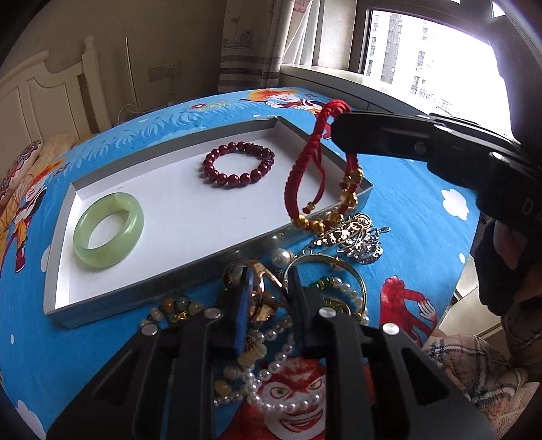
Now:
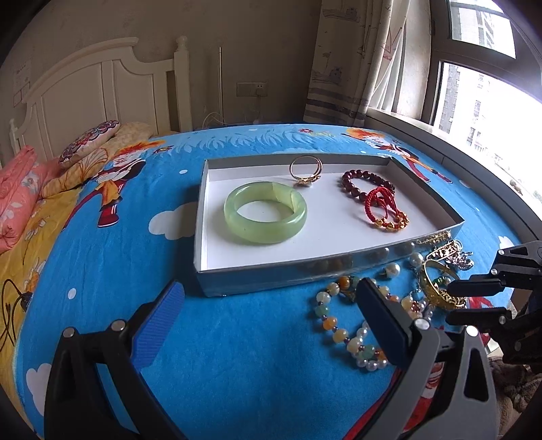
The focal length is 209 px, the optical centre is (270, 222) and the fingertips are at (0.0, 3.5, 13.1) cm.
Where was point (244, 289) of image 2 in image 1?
[93, 317]
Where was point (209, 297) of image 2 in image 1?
[72, 328]
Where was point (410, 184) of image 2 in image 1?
[301, 146]
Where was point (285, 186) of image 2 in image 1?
[127, 194]
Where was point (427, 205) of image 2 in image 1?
[324, 170]
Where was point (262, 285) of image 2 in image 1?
[106, 312]
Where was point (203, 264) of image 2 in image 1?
[58, 302]
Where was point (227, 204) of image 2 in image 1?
[74, 233]
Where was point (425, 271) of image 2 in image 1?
[296, 273]
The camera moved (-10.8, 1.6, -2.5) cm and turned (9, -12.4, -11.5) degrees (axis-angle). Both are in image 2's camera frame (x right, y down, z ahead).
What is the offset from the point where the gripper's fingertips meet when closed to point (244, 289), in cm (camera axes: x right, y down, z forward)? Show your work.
Match in image 1: (93, 317)
Lens distortion: too large to triangulate
Depth by eye ≈ 13.8 cm
Right of the camera ≈ -1.7 cm
Down from the camera ≈ 4.6 cm
Offset = (right, down, depth) − fingertips = (-1.7, 4.6, 13.8) − (0.0, 3.5, 13.1) = (-1.7, 1.1, 0.7) cm
Between the fingers? maybe
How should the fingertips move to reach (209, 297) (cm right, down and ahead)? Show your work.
Match in image 1: (72, 328)
Lens distortion: too large to triangulate
Depth by eye ≈ 13.7 cm
Right of the camera ≈ -4.3 cm
Down from the camera ≈ 5.2 cm
Offset = (right, down, depth) − fingertips = (-4.3, 5.2, 13.7) − (0.0, 3.5, 13.1) = (-4.3, 1.7, 0.6) cm
Between the fingers? no
